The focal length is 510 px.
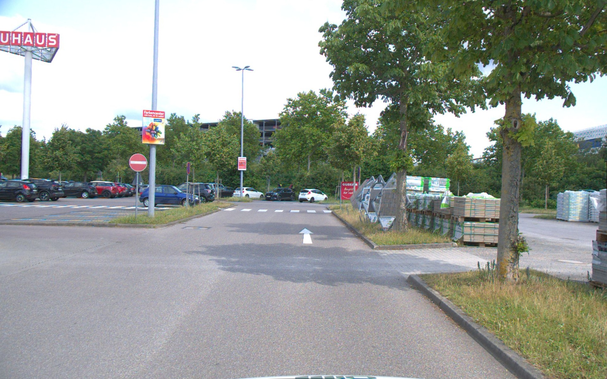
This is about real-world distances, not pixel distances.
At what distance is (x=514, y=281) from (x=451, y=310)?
1.04 m

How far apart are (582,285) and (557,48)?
2.95m

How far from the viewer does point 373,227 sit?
54.4 feet

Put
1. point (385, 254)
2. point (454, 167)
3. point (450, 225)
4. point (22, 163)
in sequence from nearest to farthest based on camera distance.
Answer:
point (385, 254) < point (450, 225) < point (454, 167) < point (22, 163)

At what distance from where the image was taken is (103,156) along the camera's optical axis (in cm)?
5382

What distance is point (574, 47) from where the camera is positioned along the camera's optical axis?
6617mm

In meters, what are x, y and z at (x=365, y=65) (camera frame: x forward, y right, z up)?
(13.42, 1.51, 3.03)

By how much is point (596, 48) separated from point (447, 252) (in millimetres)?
6437

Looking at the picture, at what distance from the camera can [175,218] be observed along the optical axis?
20.0 m

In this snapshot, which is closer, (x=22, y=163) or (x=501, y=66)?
(x=501, y=66)

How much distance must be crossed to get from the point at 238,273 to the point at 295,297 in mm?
2133

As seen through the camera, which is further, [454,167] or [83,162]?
[83,162]

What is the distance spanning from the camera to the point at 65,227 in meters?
16.7

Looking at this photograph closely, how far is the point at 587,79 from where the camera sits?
8.54 m

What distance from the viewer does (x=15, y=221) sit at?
63.8 ft

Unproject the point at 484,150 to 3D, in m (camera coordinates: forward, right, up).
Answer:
(61.44, 21.23, 4.11)

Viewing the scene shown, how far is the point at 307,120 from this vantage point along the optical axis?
7560 centimetres

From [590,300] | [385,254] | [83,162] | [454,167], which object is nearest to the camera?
[590,300]

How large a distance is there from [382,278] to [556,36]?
169 inches

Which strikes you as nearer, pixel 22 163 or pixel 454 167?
pixel 454 167

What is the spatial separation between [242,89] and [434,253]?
133ft

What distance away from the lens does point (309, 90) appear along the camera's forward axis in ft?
258

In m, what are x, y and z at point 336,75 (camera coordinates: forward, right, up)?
(14.40, 0.79, 2.97)
